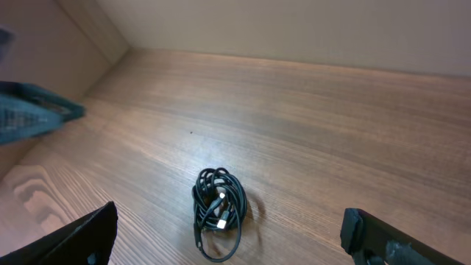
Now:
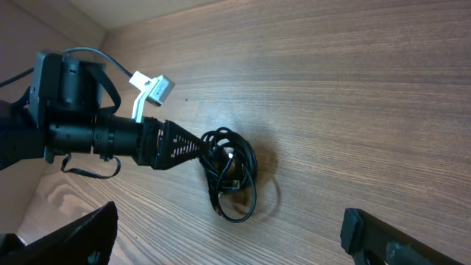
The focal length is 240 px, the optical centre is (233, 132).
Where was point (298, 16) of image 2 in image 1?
[308, 91]
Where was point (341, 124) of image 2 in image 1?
[328, 193]
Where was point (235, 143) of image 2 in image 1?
[230, 184]
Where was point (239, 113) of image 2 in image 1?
[238, 159]
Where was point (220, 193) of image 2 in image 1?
[204, 229]
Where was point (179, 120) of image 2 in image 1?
[179, 149]
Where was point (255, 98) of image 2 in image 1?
[256, 149]
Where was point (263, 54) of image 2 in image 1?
[272, 113]
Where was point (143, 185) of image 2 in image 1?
[125, 202]
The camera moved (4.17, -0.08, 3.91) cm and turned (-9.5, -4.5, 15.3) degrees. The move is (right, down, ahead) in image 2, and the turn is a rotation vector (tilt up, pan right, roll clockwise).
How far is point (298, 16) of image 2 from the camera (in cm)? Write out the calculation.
Match in image 1: (308, 91)
Lens distortion: small
Without the rotation = (308, 91) rotated by (9.5, 4.5, -15.3) degrees = (313, 24)
Disparity in x = 313 - 298 = 15 px
Pixels from centre = 313 - 233 = 80 px
Depth = (focal length × move right - pixels from centre × move ahead) / disparity = (240 × 4.17 - 80 × 3.91) / 15 = (1000.8 - 312.8) / 15 = 688 / 15 = 45.9 cm
